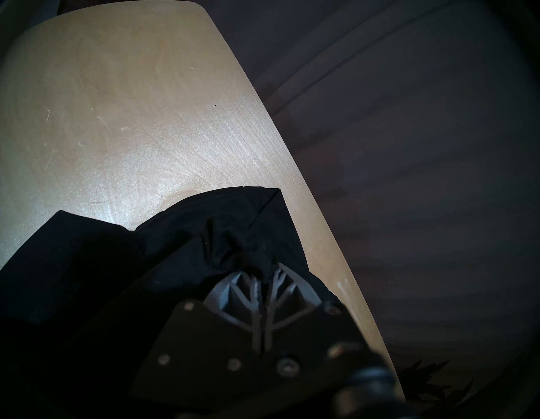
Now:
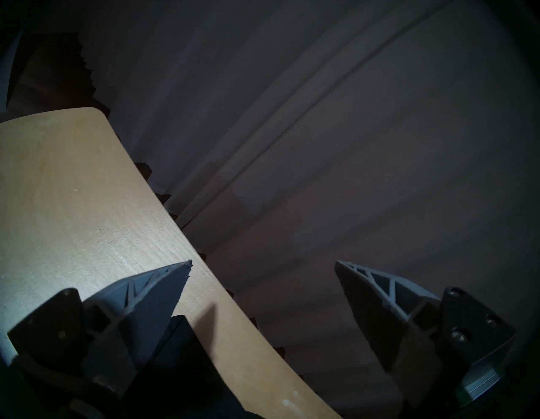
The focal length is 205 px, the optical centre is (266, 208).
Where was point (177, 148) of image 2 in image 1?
hidden
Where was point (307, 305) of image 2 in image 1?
[340, 234]
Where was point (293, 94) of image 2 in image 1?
[368, 19]
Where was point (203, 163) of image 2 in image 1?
[260, 80]
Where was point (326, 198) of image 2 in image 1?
[385, 131]
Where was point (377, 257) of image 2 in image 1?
[421, 199]
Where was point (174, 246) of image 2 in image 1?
[269, 134]
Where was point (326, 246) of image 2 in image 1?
[372, 181]
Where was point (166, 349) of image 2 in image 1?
[267, 210]
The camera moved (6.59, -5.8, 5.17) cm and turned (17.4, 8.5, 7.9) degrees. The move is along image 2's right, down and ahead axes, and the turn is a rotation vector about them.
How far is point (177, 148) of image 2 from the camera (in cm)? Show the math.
In image 1: hidden, so can't triangulate
Estimated depth: about 93.0 cm
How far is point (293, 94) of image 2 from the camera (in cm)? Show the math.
In image 1: (368, 19)
Lens distortion: too large to triangulate
Estimated depth: about 64.7 cm
